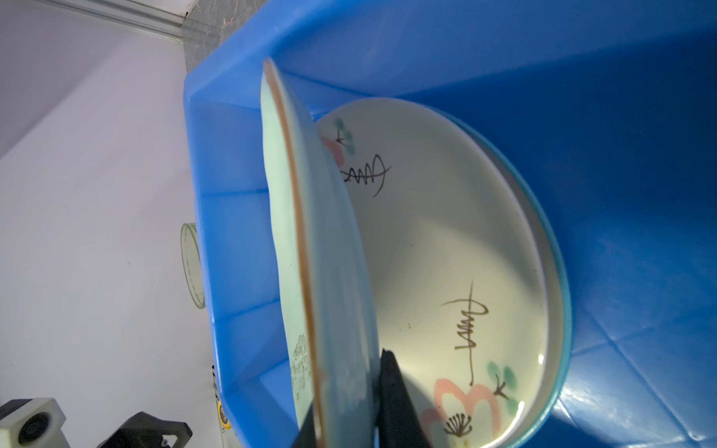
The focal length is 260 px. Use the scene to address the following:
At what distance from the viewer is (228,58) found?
4.65 inches

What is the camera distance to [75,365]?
1.646 feet

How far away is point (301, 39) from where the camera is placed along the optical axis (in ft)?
0.300

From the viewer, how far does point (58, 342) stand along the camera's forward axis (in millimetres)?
482

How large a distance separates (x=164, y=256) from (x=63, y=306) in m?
0.163

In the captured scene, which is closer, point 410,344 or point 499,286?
point 499,286

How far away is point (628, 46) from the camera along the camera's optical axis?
9.0 centimetres

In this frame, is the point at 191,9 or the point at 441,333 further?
the point at 191,9

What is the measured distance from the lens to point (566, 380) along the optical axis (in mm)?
124

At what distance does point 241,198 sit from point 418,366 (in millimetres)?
170

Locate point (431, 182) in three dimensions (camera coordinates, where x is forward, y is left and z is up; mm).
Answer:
(126, -35, 19)

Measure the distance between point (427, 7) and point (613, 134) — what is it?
0.086 metres

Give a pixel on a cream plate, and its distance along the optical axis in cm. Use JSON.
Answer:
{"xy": [447, 255], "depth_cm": 12.7}

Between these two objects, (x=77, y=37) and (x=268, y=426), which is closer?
(x=268, y=426)

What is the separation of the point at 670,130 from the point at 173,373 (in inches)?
32.55

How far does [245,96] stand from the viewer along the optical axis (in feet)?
0.560

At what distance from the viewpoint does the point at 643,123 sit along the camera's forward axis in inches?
3.66

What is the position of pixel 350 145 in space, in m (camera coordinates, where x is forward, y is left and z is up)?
(0.154, 0.005, 0.043)
